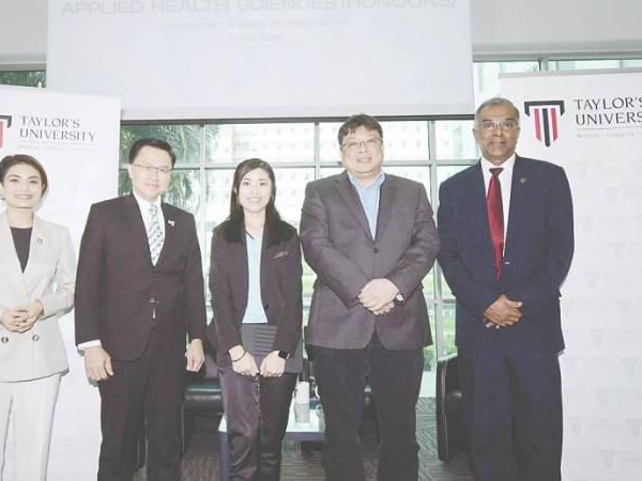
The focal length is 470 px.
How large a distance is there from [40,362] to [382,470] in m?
1.58

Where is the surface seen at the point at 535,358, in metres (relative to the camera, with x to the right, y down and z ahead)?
(0.91, 0.51, 2.08)

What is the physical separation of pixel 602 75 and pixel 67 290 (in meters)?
3.07

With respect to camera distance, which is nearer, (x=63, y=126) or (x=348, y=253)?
(x=348, y=253)

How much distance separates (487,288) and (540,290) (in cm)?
22

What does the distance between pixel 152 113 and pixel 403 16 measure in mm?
1839

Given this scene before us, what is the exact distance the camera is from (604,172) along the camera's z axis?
2.69m

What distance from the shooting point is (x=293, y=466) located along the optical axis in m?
3.10

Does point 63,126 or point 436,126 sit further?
point 436,126

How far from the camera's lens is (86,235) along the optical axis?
2013mm

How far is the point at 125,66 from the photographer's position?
3.15m

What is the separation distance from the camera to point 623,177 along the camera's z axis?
2.69 metres

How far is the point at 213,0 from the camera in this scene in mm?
3242

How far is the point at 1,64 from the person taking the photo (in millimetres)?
4584

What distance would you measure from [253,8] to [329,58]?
64 centimetres

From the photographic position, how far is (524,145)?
2.70m

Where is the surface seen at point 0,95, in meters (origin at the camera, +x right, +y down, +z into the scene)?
(-1.82, -0.82, 2.56)

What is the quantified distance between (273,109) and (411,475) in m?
2.37

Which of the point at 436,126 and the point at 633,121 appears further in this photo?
the point at 436,126

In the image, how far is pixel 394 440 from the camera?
191cm

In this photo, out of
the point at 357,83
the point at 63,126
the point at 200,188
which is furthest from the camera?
the point at 200,188

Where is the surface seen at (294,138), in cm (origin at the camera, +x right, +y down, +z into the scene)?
(-30, -114, 525)

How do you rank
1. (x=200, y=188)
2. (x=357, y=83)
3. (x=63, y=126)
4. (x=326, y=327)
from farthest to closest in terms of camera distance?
(x=200, y=188) → (x=357, y=83) → (x=63, y=126) → (x=326, y=327)
